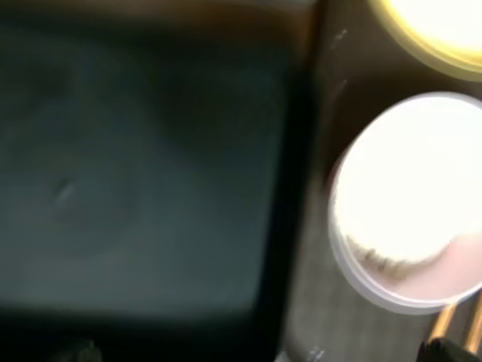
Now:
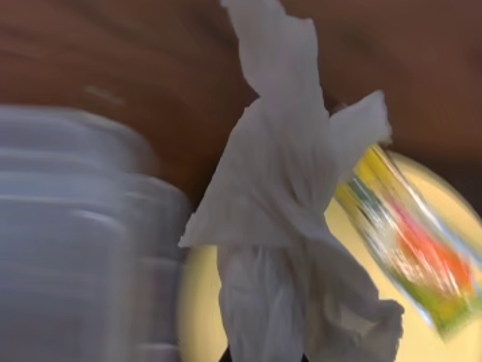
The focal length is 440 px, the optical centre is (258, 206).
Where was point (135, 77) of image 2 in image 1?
out of view
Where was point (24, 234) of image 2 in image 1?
out of view
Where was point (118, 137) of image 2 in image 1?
out of view
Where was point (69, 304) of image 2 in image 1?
out of view
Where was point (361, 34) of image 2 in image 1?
out of view
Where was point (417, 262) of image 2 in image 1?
out of view
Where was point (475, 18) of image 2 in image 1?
out of view
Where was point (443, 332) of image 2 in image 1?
out of view
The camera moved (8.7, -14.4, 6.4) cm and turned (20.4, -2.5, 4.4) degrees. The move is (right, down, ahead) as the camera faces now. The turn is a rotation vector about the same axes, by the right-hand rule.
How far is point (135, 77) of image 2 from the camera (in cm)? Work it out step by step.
Match in image 1: out of view, so can't triangulate
Depth by eye: about 27.7 cm
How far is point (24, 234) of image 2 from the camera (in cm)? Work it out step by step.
Match in image 1: out of view, so can't triangulate
Depth by eye: about 24.2 cm
